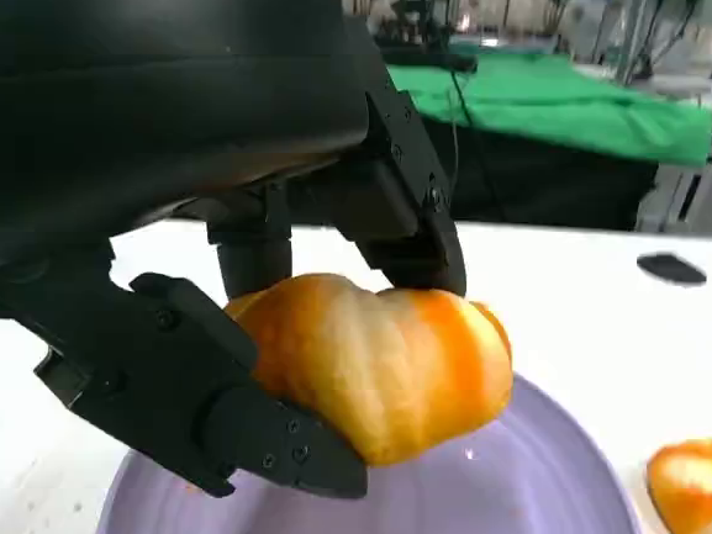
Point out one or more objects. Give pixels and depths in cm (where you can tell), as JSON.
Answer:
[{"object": "purple plate", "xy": [544, 492], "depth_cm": 20.3}, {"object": "bread", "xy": [378, 358]}]

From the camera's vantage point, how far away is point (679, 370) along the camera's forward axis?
294 millimetres

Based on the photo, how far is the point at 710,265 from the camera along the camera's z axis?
435 mm

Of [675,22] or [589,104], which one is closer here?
[589,104]

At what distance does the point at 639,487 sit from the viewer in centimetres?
21.5

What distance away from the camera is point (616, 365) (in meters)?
0.297

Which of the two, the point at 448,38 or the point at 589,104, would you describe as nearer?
the point at 589,104

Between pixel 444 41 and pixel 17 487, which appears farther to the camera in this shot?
pixel 444 41

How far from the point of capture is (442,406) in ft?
0.400

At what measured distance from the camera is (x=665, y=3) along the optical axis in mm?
1049

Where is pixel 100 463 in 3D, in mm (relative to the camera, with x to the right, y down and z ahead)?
(-115, 89, 221)

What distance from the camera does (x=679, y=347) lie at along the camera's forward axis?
0.318m

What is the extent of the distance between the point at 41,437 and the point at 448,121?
539 millimetres

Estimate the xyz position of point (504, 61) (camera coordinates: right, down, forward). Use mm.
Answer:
(321, -449, 1042)

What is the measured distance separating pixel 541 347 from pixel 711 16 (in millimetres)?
990

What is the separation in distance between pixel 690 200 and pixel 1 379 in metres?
0.768

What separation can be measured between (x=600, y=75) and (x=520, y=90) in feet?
2.039

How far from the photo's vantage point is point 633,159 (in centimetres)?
62.1
